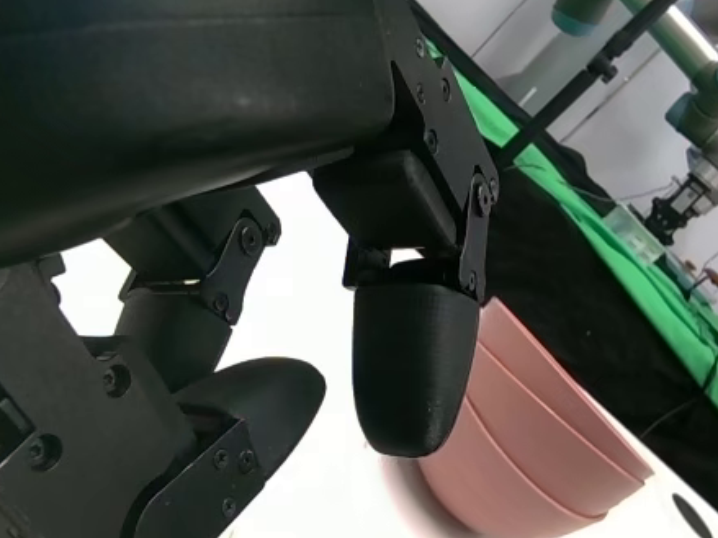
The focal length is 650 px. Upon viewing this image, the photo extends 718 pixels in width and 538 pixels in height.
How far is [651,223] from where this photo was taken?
1.36 m

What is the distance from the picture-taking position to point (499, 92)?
141.4 centimetres

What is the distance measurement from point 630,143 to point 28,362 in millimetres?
2155

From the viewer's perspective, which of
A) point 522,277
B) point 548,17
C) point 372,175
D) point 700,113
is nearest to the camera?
point 372,175

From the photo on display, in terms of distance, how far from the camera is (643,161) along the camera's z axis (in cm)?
200.6

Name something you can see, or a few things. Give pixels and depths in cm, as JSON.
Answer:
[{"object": "green cloth", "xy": [591, 226], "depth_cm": 98.1}]

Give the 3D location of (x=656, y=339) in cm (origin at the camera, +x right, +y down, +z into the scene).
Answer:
(45.4, 10.7, 95.4)

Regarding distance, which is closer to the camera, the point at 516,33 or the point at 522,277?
the point at 522,277

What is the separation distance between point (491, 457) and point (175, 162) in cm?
24.8

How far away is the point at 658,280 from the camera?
1.08m

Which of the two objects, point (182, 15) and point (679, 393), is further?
point (679, 393)

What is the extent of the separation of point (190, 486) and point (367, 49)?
0.07 m

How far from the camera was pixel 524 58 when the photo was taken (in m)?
1.99

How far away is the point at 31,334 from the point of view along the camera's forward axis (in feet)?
0.26

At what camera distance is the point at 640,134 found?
1.99 metres

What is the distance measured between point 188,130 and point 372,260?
0.07 m

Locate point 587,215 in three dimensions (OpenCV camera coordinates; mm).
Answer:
(367, -87, 1018)

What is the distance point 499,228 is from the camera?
951 mm
